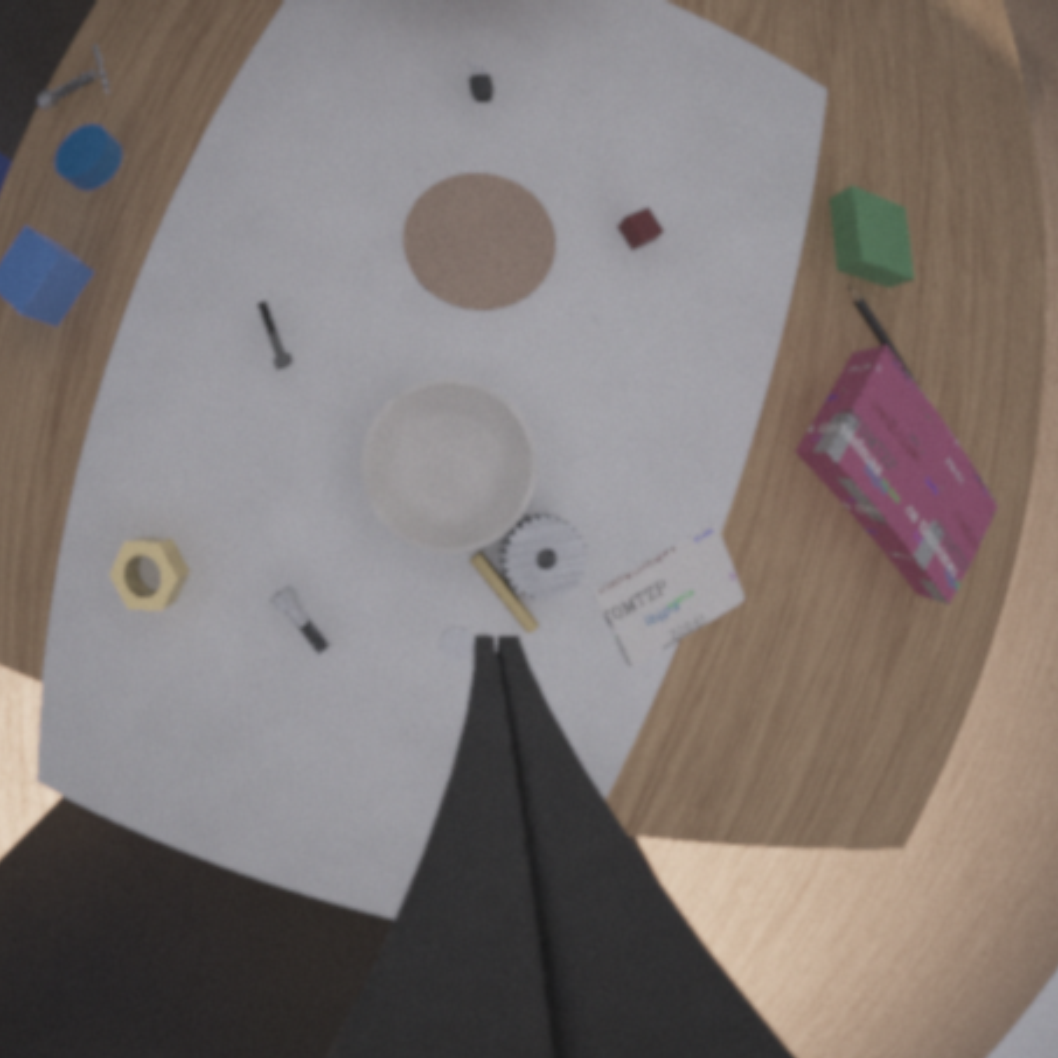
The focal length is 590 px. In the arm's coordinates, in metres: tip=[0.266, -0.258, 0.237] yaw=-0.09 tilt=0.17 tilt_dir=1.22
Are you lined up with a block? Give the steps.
Block: at (641, 227)
Going straight down, the gripper lands at: (458, 544)
Error right in the picture ≈ 0.100 m
Error up in the picture ≈ 0.179 m
Picture right, in the arm's axes = (cos(yaw), sin(yaw)) = (cos(-0.09), sin(-0.09)) = (0.996, -0.090)
Picture up, in the arm's axes = (-sin(yaw), cos(yaw)) = (0.090, 0.996)
Move = error right × picture right + error up × picture up = 0.100 × (0.996, -0.090) + 0.179 × (0.090, 0.996) = (0.116, 0.169) m
Goal = tip + move = (0.266, -0.258) + (0.116, 0.169) = (0.382, -0.089) m
Distance to move = √(0.116² + 0.169²) = 0.205 m
Lined up (within 0.02 m)? 0.205 ≥ 0.02, so no
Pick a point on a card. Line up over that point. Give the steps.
Card: at (671, 596)
Going straight down, the gripper lands at: (458, 544)
Error right in the picture ≈ 0.127 m
Error up in the picture ≈ -0.033 m
Picture right, in the arm's axes = (cos(yaw), sin(yaw)) = (cos(-0.09), sin(-0.09)) = (0.996, -0.090)
Picture up, in the arm's axes = (-sin(yaw), cos(yaw)) = (0.090, 0.996)
Move = error right × picture right + error up × picture up = 0.127 × (0.996, -0.090) + (-0.033) × (0.090, 0.996) = (0.124, -0.044) m
Goal = tip + move = (0.266, -0.258) + (0.124, -0.044) = (0.390, -0.302) m
Distance to move = √(0.124² + (-0.044)²) = 0.132 m
Lined up before moving (within 0.02 m)? 0.132 ≥ 0.02, so no
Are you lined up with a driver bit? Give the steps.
Driver bit: at (503, 592)
Going straight down, the gripper lands at: (458, 544)
Error right in the picture ≈ 0.026 m
Error up in the picture ≈ -0.028 m
Picture right, in the arm's axes = (cos(yaw), sin(yaw)) = (cos(-0.09), sin(-0.09)) = (0.996, -0.090)
Picture up, in the arm's axes = (-sin(yaw), cos(yaw)) = (0.090, 0.996)
Move = error right × picture right + error up × picture up = 0.026 × (0.996, -0.090) + (-0.028) × (0.090, 0.996) = (0.023, -0.030) m
Goal = tip + move = (0.266, -0.258) + (0.023, -0.030) = (0.289, -0.288) m
Distance to move = √(0.023² + (-0.030)²) = 0.038 m
Lined up (within 0.02 m)? 0.038 ≥ 0.02, so no
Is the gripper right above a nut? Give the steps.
Nut: at (134, 580)
Going straight down, the gripper lands at: (458, 544)
Error right in the picture ≈ -0.187 m
Error up in the picture ≈ -0.023 m
Picture right, in the arm's axes = (cos(yaw), sin(yaw)) = (cos(-0.09), sin(-0.09)) = (0.996, -0.090)
Picture up, in the arm's axes = (-sin(yaw), cos(yaw)) = (0.090, 0.996)
Move = error right × picture right + error up × picture up = -0.187 × (0.996, -0.090) + (-0.023) × (0.090, 0.996) = (-0.188, -0.006) m
Goal = tip + move = (0.266, -0.258) + (-0.188, -0.006) = (0.078, -0.264) m
Distance to move = √((-0.188)² + (-0.006)²) = 0.188 m
Lined up (within 0.02 m)? 0.188 ≥ 0.02, so no
